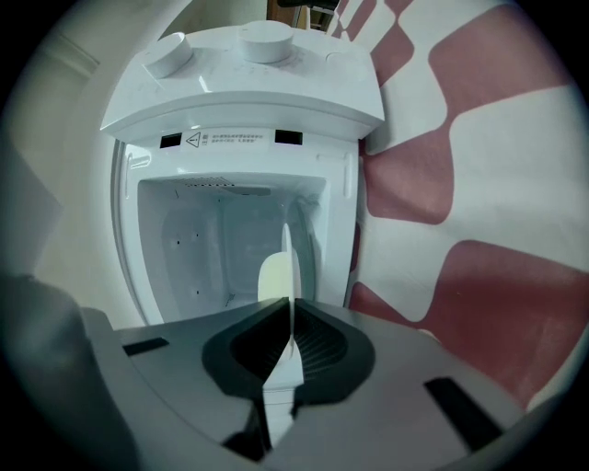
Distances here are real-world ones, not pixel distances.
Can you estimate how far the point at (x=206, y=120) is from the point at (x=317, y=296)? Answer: About 186 millimetres.
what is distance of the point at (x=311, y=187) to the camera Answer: About 138 millimetres.
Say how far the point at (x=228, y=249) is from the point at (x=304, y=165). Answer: About 323 millimetres.
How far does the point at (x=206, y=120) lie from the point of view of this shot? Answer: About 77 millimetres.
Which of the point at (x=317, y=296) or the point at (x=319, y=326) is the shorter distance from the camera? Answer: The point at (x=319, y=326).
